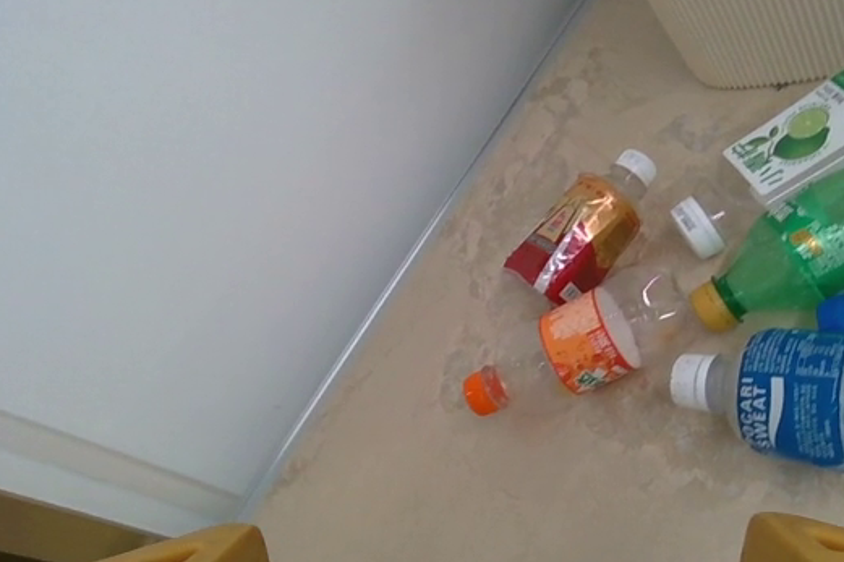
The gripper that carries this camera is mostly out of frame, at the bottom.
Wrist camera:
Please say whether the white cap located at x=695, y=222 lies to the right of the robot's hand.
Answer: Yes
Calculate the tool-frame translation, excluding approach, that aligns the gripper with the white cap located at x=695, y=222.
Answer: 0.123 m to the right, 0.049 m down
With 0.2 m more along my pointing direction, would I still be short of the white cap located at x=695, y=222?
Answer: Yes
